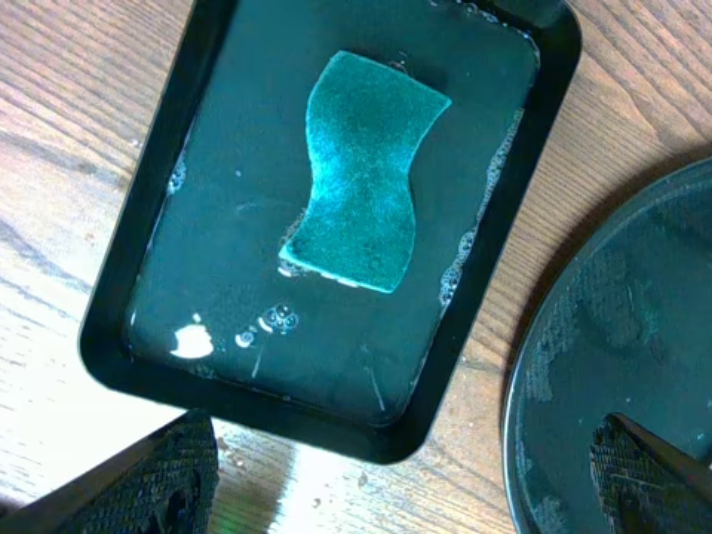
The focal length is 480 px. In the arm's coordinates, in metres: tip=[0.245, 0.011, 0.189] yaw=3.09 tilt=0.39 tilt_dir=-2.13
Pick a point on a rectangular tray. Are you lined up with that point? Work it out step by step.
Rectangular tray: at (122, 310)
Where the gripper would land: (337, 286)
Error right in the image: about -0.119 m
Error up in the image: about -0.012 m
Image right, in the arm's axes = (cos(yaw), sin(yaw)) = (cos(3.09), sin(3.09)) = (-0.999, 0.052)
Image up, in the arm's axes = (-sin(yaw), cos(yaw)) = (-0.052, -0.999)
Move = error right * image right + error up * image up = -0.119 * (-0.999, 0.052) + (-0.012) * (-0.052, -0.999) = (0.120, 0.006) m
Goal = tip + move = (0.245, 0.011) + (0.120, 0.006) = (0.365, 0.017) m
Length of the move = sqrt(0.120^2 + 0.006^2) = 0.120 m
Lined up (within 0.02 m)? 0.120 >= 0.02, so no
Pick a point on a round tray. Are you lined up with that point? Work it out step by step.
Round tray: at (699, 297)
Where the gripper would land: (337, 286)
Error right in the image: about 0.246 m
Error up in the image: about -0.011 m
Image right, in the arm's axes = (cos(yaw), sin(yaw)) = (cos(3.09), sin(3.09)) = (-0.999, 0.052)
Image up, in the arm's axes = (-sin(yaw), cos(yaw)) = (-0.052, -0.999)
Move = error right * image right + error up * image up = 0.246 * (-0.999, 0.052) + (-0.011) * (-0.052, -0.999) = (-0.245, 0.024) m
Goal = tip + move = (0.245, 0.011) + (-0.245, 0.024) = (0.000, 0.035) m
Length of the move = sqrt((-0.245)^2 + 0.024^2) = 0.246 m
Lined up (within 0.02 m)? 0.246 >= 0.02, so no
